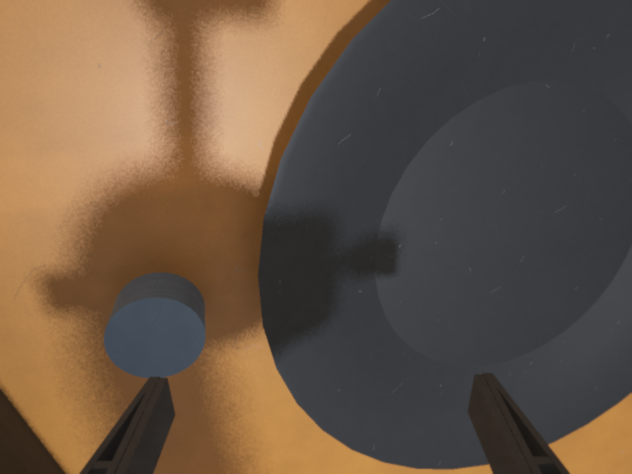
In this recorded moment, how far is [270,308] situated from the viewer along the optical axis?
0.536ft

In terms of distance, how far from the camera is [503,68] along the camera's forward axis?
0.546 ft

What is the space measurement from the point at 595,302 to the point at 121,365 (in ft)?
0.793

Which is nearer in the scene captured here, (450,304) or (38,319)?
(38,319)

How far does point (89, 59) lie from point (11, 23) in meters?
0.022

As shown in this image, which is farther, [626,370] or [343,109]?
[626,370]

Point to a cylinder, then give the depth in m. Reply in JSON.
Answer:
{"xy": [156, 326], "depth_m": 0.156}

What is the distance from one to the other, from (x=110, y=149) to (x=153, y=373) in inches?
3.38

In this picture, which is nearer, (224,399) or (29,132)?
(29,132)

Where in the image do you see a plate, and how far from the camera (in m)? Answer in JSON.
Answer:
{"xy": [457, 226], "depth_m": 0.192}

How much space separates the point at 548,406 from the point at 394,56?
21.4 cm

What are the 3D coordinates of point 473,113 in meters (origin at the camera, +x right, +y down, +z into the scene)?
(0.065, -0.051, 0.173)

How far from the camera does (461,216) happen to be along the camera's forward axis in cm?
19.1

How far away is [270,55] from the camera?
15.0 cm

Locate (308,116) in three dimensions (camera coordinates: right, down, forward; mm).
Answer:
(-2, -40, 139)

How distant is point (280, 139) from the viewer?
0.531 feet

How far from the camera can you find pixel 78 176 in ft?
0.490

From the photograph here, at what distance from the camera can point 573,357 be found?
239 millimetres

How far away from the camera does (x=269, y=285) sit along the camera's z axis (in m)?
0.160
